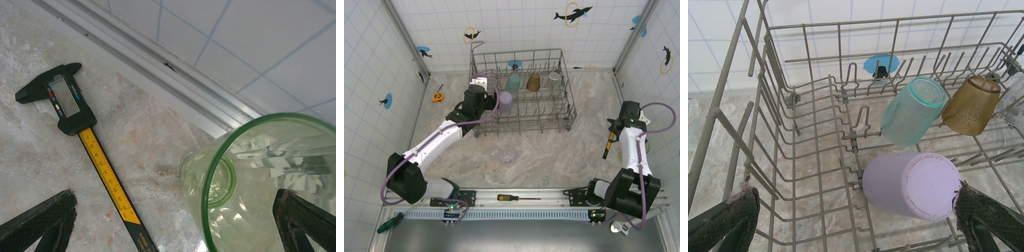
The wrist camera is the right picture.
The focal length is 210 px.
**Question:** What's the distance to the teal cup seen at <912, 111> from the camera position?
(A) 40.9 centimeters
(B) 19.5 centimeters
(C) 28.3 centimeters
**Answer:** (C)

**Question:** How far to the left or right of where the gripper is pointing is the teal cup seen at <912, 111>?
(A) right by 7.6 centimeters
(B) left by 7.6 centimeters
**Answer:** (A)

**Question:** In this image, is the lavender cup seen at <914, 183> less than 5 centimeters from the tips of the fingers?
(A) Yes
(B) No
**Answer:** (B)

